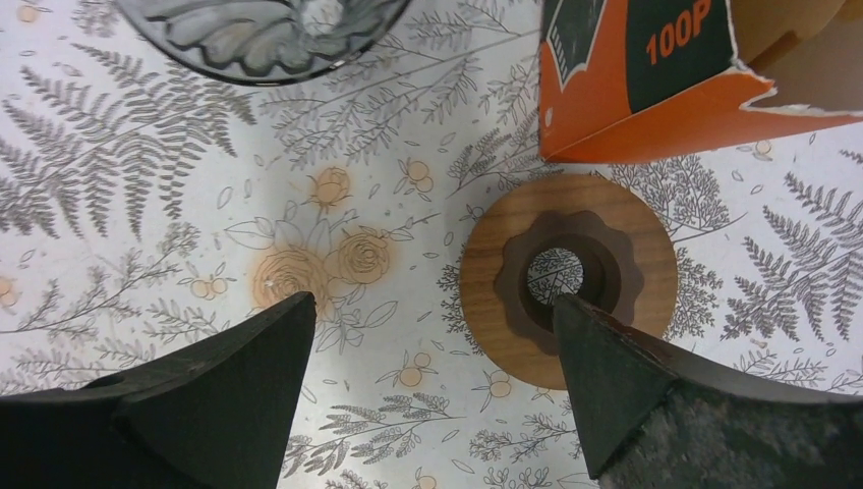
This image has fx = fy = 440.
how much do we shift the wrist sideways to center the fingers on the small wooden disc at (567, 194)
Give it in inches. 2.3 inches right
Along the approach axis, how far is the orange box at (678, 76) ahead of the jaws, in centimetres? 1.7 centimetres
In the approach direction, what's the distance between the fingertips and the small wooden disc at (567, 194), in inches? 2.5 inches
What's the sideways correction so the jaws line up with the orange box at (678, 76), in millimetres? 59 millimetres right
